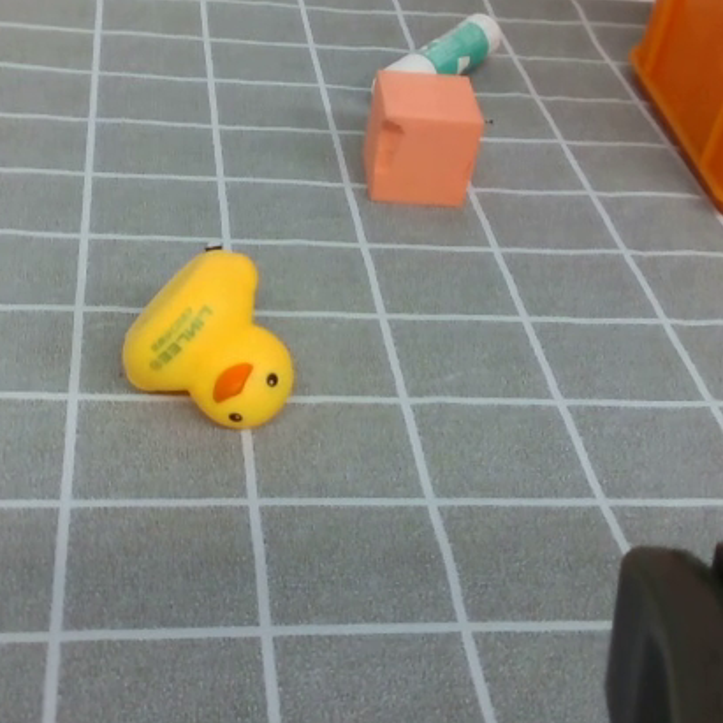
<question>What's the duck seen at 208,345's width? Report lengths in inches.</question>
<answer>1.8 inches</answer>
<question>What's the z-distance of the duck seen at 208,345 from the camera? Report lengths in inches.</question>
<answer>11.5 inches</answer>
